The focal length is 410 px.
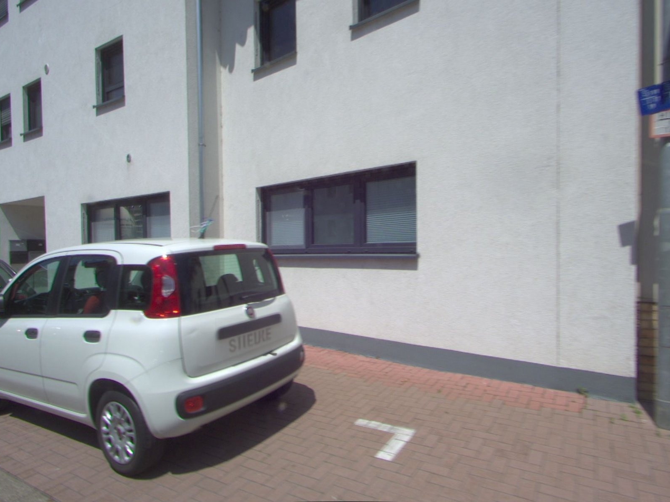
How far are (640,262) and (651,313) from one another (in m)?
0.44

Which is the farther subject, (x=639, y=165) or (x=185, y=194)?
(x=185, y=194)

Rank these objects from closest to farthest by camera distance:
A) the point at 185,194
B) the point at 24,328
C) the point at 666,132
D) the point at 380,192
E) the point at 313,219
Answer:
the point at 666,132 → the point at 24,328 → the point at 380,192 → the point at 313,219 → the point at 185,194

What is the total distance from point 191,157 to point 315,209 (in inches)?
92.1

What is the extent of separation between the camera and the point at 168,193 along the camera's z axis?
7.26 meters

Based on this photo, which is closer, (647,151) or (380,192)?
(647,151)

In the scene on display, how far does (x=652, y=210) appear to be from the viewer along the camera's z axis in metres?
3.50

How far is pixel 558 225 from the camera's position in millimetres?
3849

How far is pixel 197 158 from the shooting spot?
22.6ft

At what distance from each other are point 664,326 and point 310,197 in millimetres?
4445

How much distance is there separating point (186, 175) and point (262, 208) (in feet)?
4.50

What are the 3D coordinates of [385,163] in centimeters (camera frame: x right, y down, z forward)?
(62, -103, 507)

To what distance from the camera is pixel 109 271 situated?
3.24 metres

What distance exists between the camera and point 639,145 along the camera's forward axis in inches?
138

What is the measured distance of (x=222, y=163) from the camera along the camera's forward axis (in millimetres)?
7282

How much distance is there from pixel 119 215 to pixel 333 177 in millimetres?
4890

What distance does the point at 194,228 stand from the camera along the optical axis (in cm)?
686

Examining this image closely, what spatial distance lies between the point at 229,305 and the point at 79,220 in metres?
7.49

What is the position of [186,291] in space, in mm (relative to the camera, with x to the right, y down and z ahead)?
(-995, 262, 2767)

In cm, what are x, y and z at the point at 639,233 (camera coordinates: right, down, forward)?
(263, -14, 350)

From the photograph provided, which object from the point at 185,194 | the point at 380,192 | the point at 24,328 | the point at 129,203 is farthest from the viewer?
the point at 129,203

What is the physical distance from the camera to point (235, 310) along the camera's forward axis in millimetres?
2983

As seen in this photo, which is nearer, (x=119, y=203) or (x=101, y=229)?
(x=119, y=203)
